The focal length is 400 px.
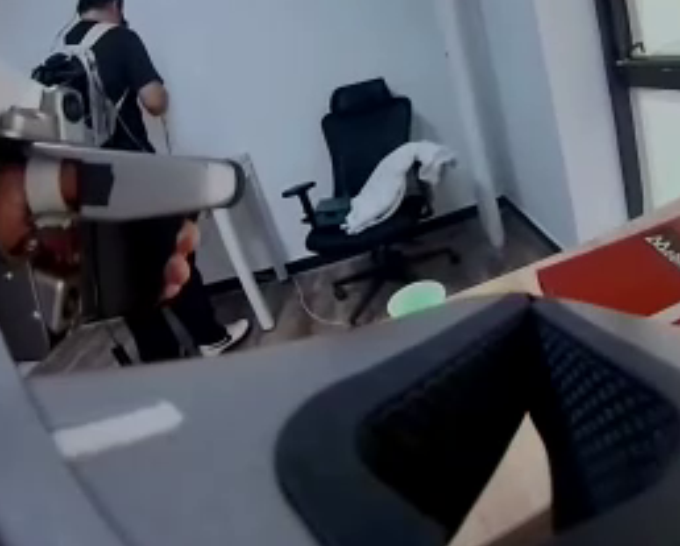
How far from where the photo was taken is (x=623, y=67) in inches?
39.11

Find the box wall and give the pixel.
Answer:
(488, 528)

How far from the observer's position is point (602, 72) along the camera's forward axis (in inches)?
42.05

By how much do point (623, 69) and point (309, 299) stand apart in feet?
6.419

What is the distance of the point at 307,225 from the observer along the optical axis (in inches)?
101.08

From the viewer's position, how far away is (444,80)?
2090 millimetres

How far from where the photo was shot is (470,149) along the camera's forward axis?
189.0 centimetres

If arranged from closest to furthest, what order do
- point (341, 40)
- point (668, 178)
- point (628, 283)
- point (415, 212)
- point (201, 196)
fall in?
point (201, 196), point (628, 283), point (668, 178), point (415, 212), point (341, 40)

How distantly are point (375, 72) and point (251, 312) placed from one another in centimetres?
150.1

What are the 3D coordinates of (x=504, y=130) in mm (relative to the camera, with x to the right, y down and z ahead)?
(823, -713, 1889)

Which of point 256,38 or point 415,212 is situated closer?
point 415,212

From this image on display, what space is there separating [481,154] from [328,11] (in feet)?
3.855

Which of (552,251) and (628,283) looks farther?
(552,251)

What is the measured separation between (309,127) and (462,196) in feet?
3.320

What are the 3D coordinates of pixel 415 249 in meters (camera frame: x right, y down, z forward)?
(0.432, -0.130, 2.454)

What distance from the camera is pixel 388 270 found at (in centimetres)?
210.7

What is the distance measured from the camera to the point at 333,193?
7.322ft

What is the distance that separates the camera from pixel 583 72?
1.077m
